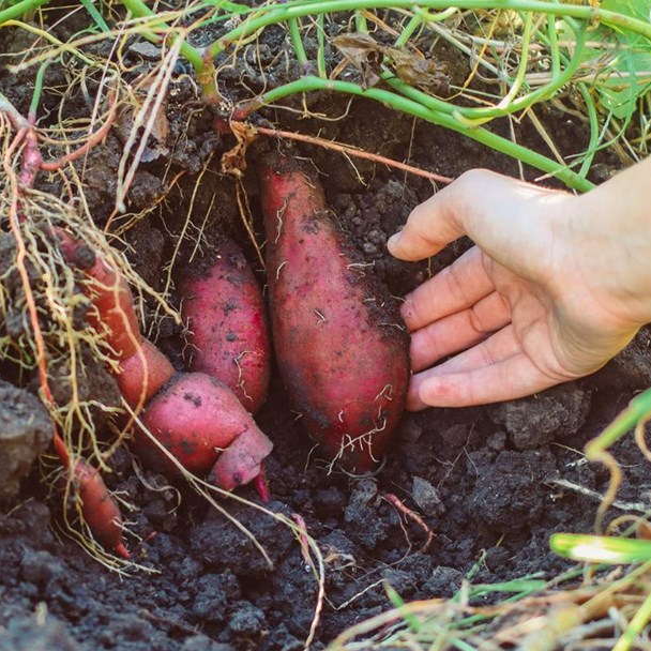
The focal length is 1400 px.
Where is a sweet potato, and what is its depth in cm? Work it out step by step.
Position in the image: (330, 323)
Endpoints: (276, 154), (372, 468)
Size in pixels = √((372 - 276)² + (468 - 154)²) = 328 px
True size ≈ 13.5 cm
Depth = focal length · true size / size in pixels = 1400 · 13.5 / 328 = 57.6 cm
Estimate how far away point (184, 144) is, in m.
0.54
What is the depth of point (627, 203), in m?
0.48
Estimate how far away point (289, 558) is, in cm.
53.3
